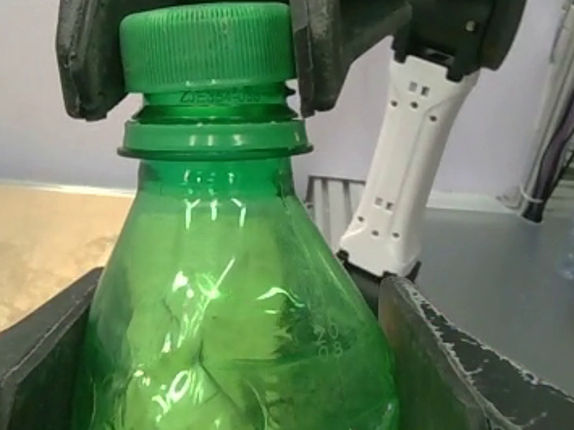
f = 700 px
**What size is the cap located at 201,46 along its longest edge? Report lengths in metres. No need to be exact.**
About 0.03 metres, I think.

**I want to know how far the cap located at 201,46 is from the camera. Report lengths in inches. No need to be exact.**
It's 4 inches away.

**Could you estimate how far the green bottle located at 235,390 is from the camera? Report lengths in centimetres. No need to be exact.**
That's 10 centimetres.

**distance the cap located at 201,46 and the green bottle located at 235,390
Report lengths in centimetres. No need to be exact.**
Somewhere around 5 centimetres.

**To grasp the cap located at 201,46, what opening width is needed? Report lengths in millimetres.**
12 millimetres, roughly.

